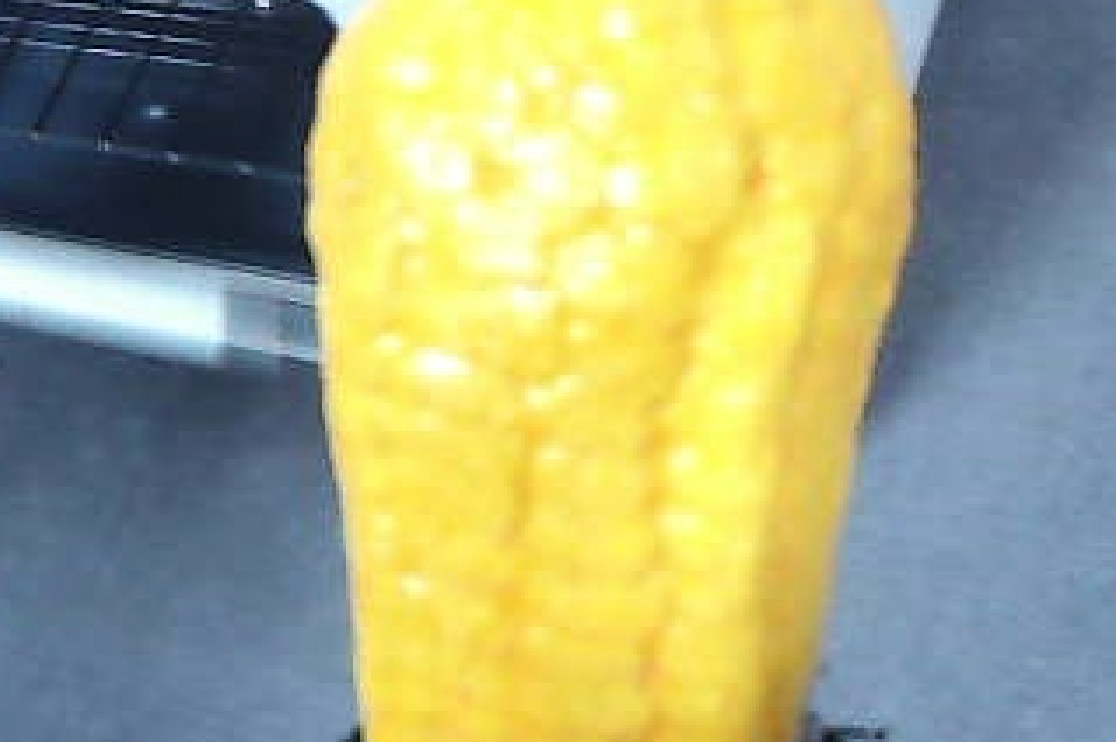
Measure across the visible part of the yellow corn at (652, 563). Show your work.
True size ≈ 3.3 cm
Edges: (351, 590), (835, 547)
Size in the image = √((835 - 351)² + (590 - 547)²) = 486 px
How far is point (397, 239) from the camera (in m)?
0.093
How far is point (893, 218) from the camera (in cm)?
10.0
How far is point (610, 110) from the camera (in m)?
0.089
